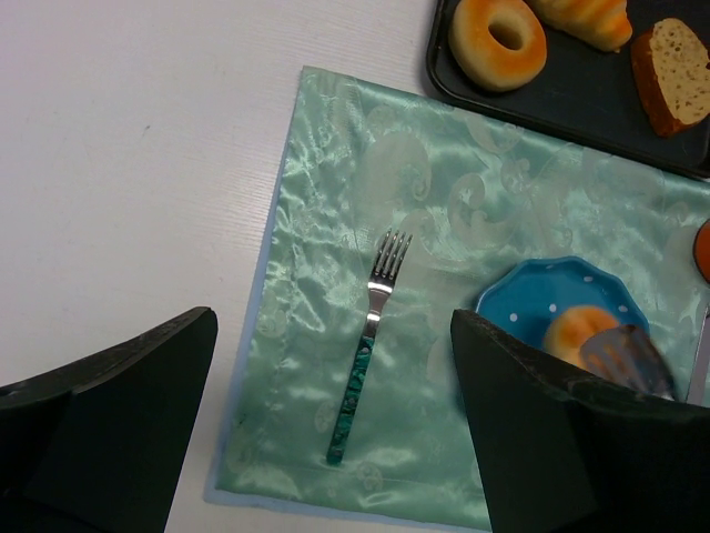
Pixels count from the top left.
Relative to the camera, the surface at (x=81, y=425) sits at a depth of 7.6 centimeters.
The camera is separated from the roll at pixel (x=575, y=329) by 35.1 centimeters.
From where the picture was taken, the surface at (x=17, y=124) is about 36.6 centimeters away.
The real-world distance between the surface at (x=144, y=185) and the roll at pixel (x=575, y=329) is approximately 38.2 centimeters.
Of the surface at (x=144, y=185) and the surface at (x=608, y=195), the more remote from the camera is the surface at (x=608, y=195).
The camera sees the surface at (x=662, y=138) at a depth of 45.4 centimeters.
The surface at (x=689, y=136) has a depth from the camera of 45.9 centimeters.
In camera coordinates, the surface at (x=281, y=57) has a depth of 40.0 centimeters.
